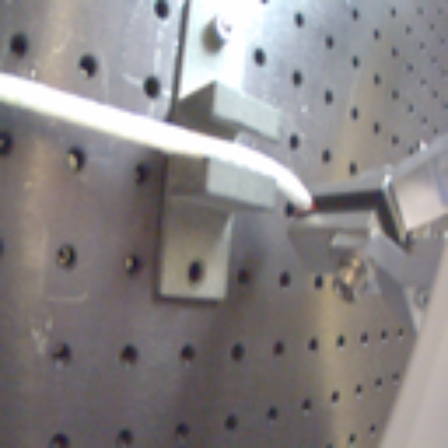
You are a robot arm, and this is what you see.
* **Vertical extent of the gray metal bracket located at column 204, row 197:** 28 millimeters
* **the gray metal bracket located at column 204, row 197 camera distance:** 125 millimeters
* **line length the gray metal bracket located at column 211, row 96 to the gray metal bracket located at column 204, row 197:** 27 millimeters
